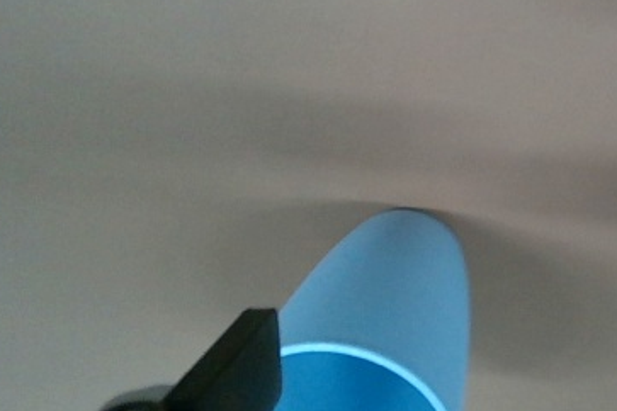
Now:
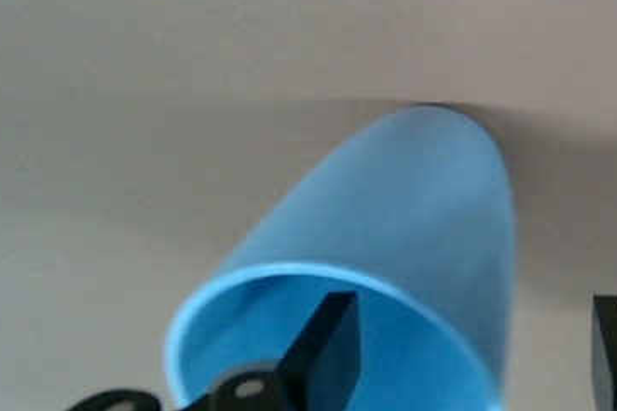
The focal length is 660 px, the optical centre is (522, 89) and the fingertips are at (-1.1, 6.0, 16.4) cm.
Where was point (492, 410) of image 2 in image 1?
out of view
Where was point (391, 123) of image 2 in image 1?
[378, 225]
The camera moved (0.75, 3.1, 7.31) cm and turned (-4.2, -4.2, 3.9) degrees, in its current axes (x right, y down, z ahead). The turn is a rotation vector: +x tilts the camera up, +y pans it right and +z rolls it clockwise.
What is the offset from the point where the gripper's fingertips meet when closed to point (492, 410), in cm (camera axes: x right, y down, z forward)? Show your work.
Match in image 1: out of view, so can't triangulate
Depth by eye ≈ 14.6 cm
Right of the camera = (x - centre x) * depth / focal length = (492 - 522) * 14.6 / 660 = -0.7 cm
Down from the camera = (y - centre y) * depth / focal length = (410 - 89) * 14.6 / 660 = 7.1 cm
From the fingertips = (right, down, depth) - fingertips = (-0.7, 7.1, 14.6) - (-1.1, 6.0, 16.4) = (0.4, 1.1, -1.8) cm
Is that point where the fingertips would close? yes
